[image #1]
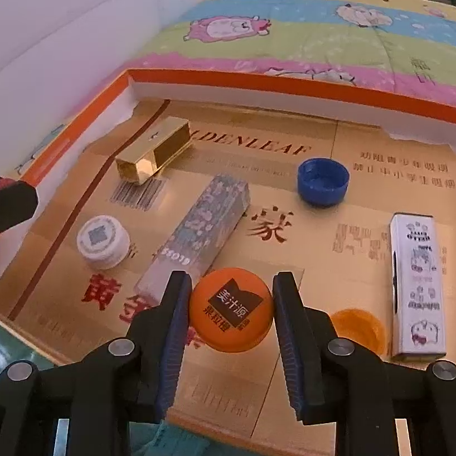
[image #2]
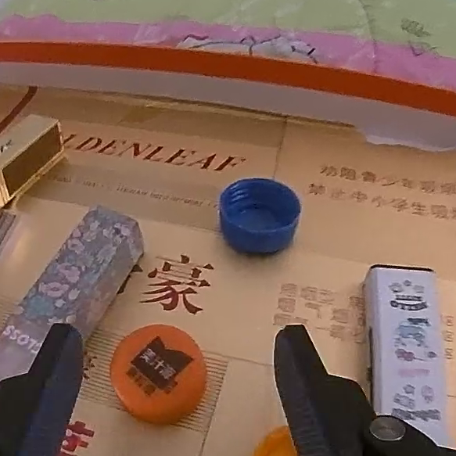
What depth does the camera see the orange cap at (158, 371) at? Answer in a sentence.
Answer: The z-distance from the camera to the orange cap at (158, 371) is 138mm.
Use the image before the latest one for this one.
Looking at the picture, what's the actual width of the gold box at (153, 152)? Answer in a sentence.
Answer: Side to side, the width of the gold box at (153, 152) is about 27mm.
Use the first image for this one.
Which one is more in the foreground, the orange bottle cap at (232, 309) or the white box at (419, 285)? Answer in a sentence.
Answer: Of the orange bottle cap at (232, 309) and the white box at (419, 285), nearest the camera position is the orange bottle cap.
